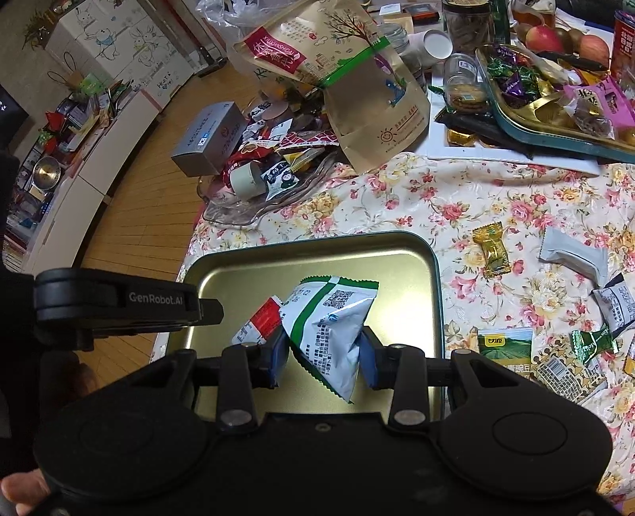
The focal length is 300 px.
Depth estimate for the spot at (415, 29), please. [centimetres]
45.7 centimetres.

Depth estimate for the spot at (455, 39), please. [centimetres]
35.7 centimetres.

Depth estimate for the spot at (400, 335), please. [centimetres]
26.6 centimetres.

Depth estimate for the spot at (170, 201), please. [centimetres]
112.0 centimetres.

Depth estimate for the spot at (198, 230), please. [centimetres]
42.4 centimetres.

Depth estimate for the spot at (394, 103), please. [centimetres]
31.7 centimetres.

